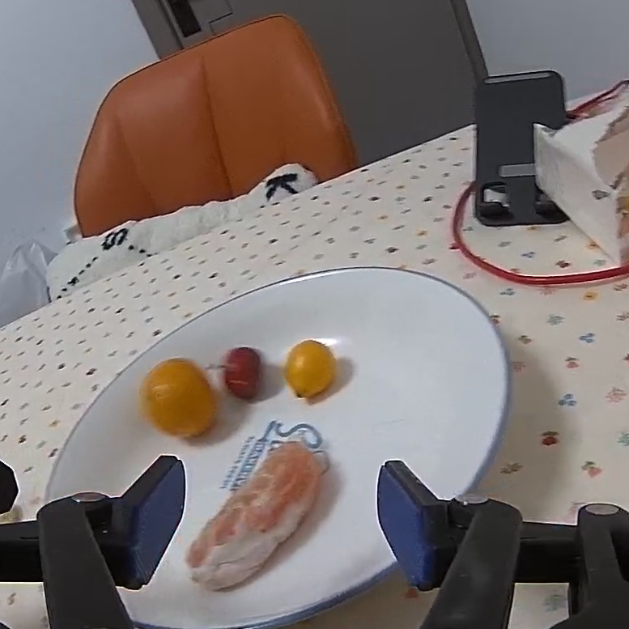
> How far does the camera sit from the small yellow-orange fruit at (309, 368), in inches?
~11.2 in
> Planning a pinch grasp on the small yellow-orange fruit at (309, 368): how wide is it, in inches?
~1.0 in
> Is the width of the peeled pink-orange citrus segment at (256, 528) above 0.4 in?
Yes
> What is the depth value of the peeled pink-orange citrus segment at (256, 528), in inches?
~8.4 in
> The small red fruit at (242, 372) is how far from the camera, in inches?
~11.9 in
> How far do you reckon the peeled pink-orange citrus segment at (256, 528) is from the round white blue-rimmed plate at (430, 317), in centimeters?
~12.2 cm
